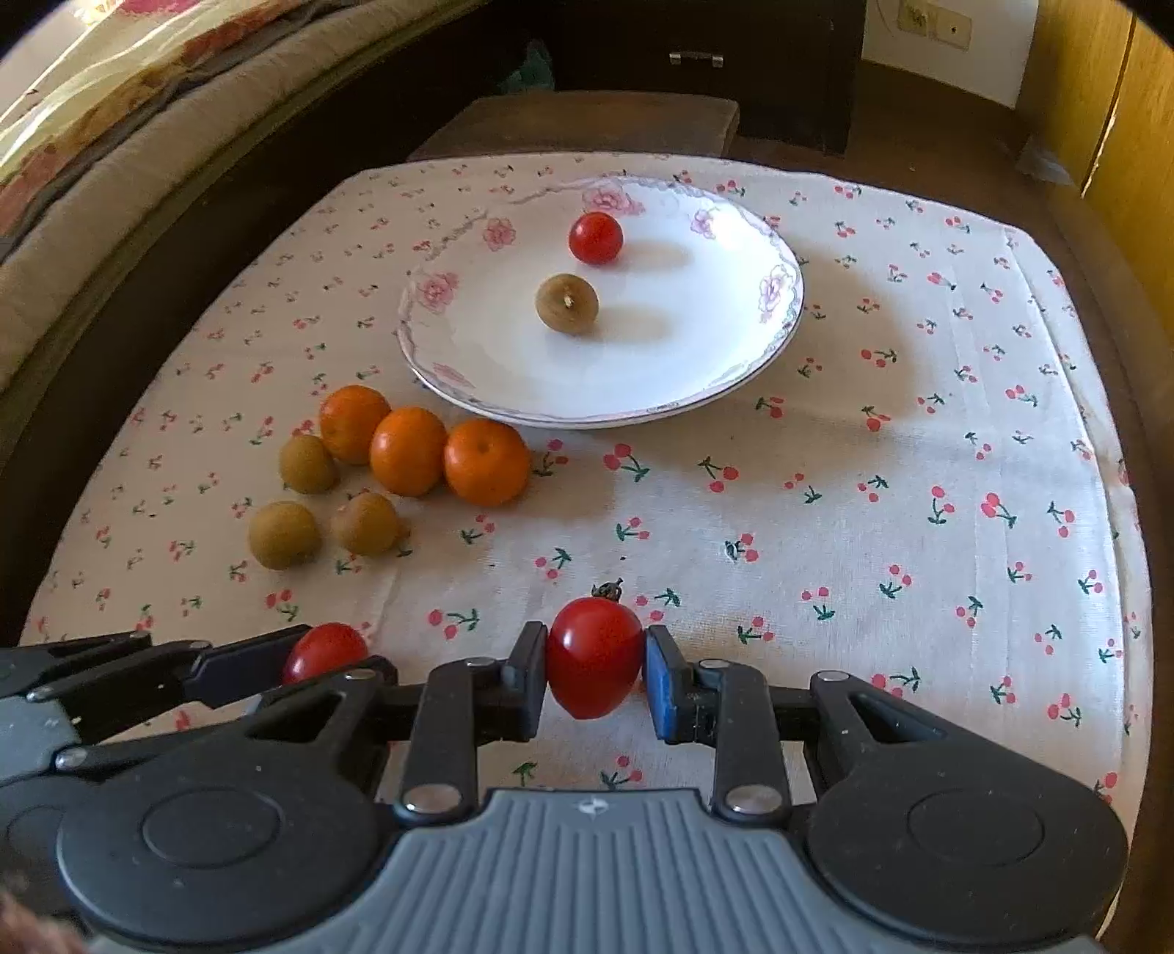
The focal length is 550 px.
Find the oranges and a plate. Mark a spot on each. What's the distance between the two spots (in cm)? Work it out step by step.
Oranges: at (412, 448), depth ≈ 19.8 cm
Plate: at (778, 346), depth ≈ 18.9 cm
Offset across the image ≈ 14.3 cm
Depth offset = 19.8 − 18.9 = 0.9 cm
Distance = √(offset across the image² + depth offset²) = √(14.3² + 0.9²) = 14.3 cm
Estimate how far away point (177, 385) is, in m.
0.271
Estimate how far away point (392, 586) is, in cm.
19.9
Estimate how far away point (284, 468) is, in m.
0.211
